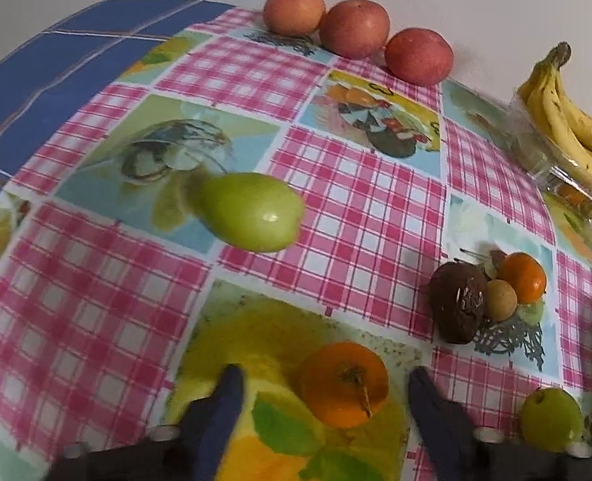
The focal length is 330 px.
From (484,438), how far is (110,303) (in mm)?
155

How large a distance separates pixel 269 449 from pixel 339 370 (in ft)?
0.153

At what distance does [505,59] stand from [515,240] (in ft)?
0.928

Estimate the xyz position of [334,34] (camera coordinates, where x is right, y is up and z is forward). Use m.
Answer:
(0.035, 0.220, 0.294)

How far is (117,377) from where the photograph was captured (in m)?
0.115

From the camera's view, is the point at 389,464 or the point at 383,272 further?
the point at 383,272

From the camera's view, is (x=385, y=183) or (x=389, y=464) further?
(x=385, y=183)

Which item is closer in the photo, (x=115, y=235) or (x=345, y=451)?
(x=345, y=451)

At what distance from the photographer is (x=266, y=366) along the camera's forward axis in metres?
0.132

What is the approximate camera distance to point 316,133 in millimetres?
220

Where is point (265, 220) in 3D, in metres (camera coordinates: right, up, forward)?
(-0.013, 0.009, 0.141)

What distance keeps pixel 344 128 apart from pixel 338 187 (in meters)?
0.060

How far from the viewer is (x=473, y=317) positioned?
142mm

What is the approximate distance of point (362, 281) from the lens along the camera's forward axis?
165 mm

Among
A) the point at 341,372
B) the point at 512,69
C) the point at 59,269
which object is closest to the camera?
the point at 341,372

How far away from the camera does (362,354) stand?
0.382ft

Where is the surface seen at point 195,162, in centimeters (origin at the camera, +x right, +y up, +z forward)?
(-6.1, 4.8, 18.7)

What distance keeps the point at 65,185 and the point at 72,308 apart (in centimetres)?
8.2

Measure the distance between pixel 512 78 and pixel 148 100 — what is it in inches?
16.81

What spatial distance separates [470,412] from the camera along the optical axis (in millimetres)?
134

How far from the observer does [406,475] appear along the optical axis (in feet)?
0.370

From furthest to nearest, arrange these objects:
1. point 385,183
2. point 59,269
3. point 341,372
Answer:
1. point 385,183
2. point 59,269
3. point 341,372

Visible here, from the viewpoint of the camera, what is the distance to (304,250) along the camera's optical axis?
6.62 inches
